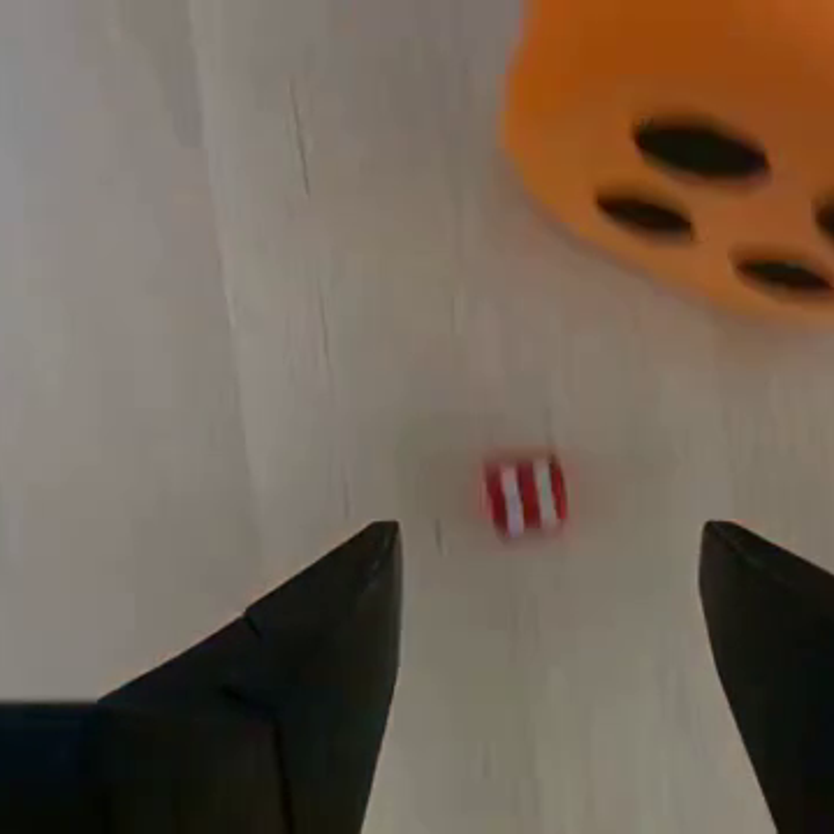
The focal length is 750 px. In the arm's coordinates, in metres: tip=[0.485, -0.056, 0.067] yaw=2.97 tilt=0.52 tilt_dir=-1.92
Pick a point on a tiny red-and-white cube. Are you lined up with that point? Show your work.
Tiny red-and-white cube: at (524, 492)
Going straight down, the gripper lands at: (501, 554)
Error right in the image ≈ 0.006 m
Error up in the image ≈ 0.013 m
Image right, in the arm's axes = (cos(yaw), sin(yaw)) = (cos(2.97), sin(2.97)) = (-0.985, 0.171)
Image up, in the arm's axes = (-sin(yaw), cos(yaw)) = (-0.171, -0.985)
Move = error right × image right + error up × image up = 0.006 × (-0.985, 0.171) + 0.013 × (-0.171, -0.985) = (-0.008, -0.012) m
Target = tip + move = (0.485, -0.056) + (-0.008, -0.012) = (0.477, -0.068) m
Distance to move = √((-0.008)² + (-0.012)²) = 0.014 m
Lined up (within 0.02 m)? 0.014 < 0.02, so yes
